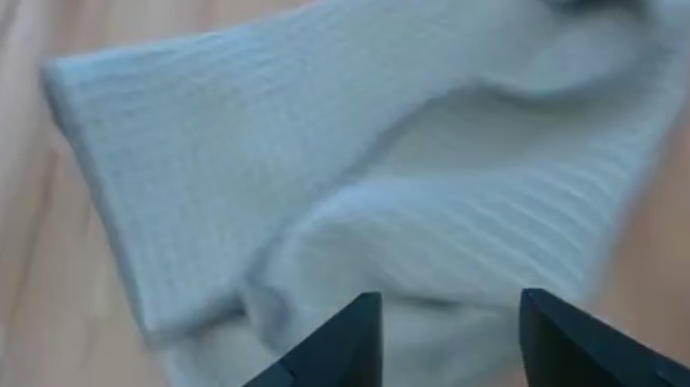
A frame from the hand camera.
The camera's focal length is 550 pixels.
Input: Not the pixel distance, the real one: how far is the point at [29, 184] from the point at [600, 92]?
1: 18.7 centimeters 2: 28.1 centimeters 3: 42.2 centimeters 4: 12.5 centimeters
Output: 2
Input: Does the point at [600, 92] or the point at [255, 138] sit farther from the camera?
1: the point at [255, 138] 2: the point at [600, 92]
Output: 1
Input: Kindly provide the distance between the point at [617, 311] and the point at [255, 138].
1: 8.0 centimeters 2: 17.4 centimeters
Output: 2
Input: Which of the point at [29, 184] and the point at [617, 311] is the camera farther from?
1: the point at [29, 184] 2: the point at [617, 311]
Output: 1
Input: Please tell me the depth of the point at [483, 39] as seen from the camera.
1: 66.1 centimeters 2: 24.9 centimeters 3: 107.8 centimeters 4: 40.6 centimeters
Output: 2
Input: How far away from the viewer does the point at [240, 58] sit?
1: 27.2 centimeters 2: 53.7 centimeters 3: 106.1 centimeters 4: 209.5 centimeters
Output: 1
